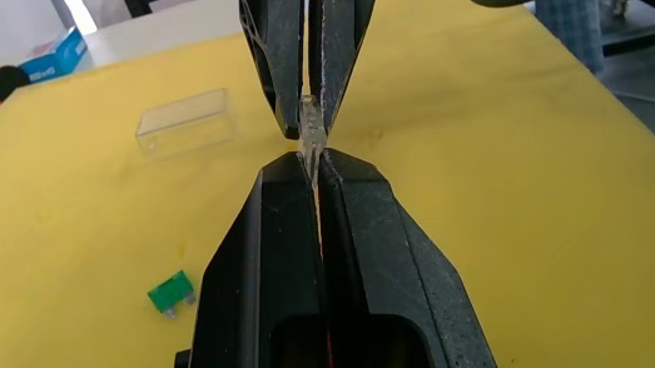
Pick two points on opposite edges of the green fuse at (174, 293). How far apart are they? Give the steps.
True size: about 1.9 cm
Opposite edges: (154, 307), (191, 283)
Apparent size = sqrt((191 - 154)^2 + (307 - 283)^2) = 44 px
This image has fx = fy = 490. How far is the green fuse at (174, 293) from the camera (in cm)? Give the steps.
Depth = focal length * true size / apparent size = 490 * 1.9 / 44 = 21.2 cm
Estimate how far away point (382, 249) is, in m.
0.066
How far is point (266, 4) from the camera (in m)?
0.113
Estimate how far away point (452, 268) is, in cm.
6.6
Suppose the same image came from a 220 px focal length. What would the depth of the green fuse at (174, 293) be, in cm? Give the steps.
Depth = focal length * true size / apparent size = 220 * 1.9 / 44 = 9.5 cm
